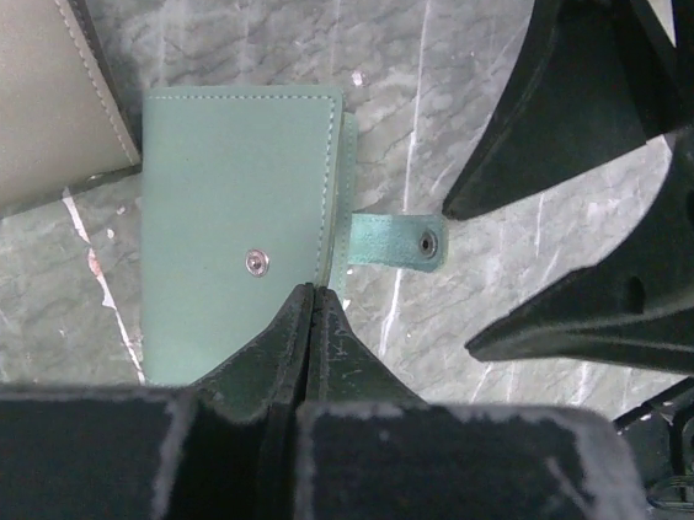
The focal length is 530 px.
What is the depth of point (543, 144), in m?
0.175
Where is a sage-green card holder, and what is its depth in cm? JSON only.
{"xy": [251, 226], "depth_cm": 16.1}
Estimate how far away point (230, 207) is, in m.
0.164
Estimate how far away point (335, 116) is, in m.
0.146
